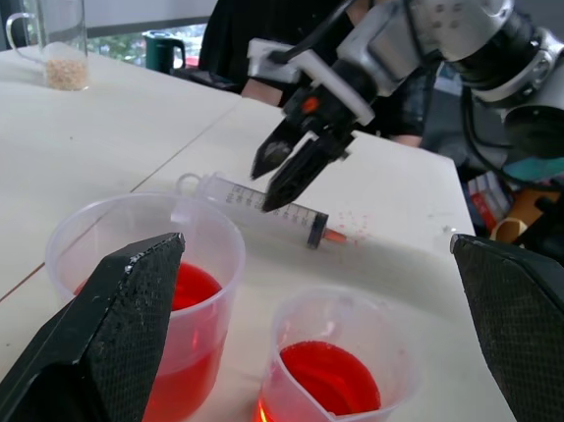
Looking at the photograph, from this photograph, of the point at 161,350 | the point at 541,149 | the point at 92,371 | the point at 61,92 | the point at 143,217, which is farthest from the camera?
the point at 61,92

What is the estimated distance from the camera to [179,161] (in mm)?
454

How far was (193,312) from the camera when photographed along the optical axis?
0.530 ft

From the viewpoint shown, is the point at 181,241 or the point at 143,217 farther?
the point at 143,217

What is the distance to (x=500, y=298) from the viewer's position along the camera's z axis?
0.259ft

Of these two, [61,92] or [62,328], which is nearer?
[62,328]

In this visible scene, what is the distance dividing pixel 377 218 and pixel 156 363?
0.397 m

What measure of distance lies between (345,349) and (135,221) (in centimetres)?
14.4

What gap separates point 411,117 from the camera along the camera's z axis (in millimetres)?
858

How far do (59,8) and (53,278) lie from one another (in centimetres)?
49.9

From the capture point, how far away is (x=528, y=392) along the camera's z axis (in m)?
0.070

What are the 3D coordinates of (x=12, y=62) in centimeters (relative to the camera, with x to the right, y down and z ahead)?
(-40.4, -22.3, 57.6)

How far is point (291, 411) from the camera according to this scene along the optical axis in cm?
17.5

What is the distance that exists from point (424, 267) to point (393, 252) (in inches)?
1.35

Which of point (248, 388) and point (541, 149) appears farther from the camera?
point (541, 149)

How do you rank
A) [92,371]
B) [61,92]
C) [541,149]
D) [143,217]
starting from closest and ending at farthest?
[92,371] < [143,217] < [541,149] < [61,92]

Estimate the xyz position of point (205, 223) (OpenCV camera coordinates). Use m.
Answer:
(-0.044, 0.007, 0.223)

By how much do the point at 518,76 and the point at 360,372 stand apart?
0.250m

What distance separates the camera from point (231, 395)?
235 mm

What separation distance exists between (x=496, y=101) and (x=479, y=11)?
80mm

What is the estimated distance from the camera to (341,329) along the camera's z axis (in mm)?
227

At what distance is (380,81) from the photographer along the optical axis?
301 millimetres

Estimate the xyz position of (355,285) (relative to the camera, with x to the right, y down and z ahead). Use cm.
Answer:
(6.6, 6.8, 34.9)
